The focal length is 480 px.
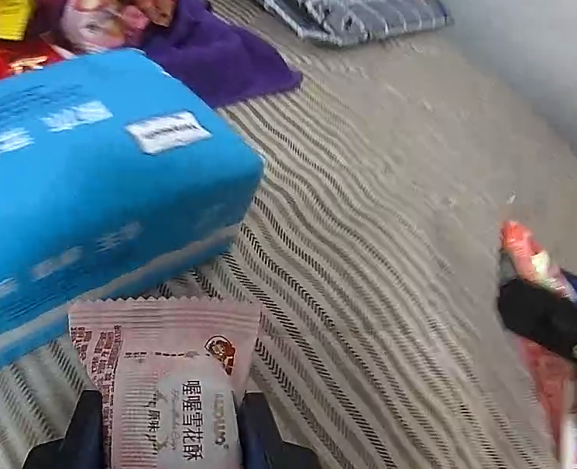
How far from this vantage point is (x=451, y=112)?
0.354m

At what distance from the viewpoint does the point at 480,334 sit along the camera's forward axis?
216mm

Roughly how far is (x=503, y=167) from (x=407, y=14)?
0.186 metres

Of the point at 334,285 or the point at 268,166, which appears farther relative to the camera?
the point at 268,166

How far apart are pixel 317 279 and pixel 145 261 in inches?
3.12

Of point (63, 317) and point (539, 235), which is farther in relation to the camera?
point (539, 235)

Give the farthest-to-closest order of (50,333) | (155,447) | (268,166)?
(268,166) > (50,333) > (155,447)

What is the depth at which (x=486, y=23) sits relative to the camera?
0.539 m

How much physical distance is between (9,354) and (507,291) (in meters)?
0.169

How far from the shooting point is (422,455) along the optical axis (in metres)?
0.167

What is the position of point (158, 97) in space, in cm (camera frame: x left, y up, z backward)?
(4.3, 4.8, -15.6)

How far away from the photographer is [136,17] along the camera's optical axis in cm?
24.2

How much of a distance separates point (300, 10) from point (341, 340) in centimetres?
26.9

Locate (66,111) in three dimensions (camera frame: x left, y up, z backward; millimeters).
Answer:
(68, 41, -137)

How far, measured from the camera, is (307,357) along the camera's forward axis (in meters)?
0.176

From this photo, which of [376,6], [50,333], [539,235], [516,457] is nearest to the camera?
[50,333]

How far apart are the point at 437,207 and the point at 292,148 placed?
8.9 cm

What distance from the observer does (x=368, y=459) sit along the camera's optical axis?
159 mm

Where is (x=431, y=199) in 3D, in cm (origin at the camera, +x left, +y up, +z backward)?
(-8.4, 2.1, -26.8)

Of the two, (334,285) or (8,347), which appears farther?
(334,285)

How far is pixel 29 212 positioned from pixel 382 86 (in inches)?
11.30

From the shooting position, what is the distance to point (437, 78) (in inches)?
15.28

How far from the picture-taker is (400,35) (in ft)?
1.386
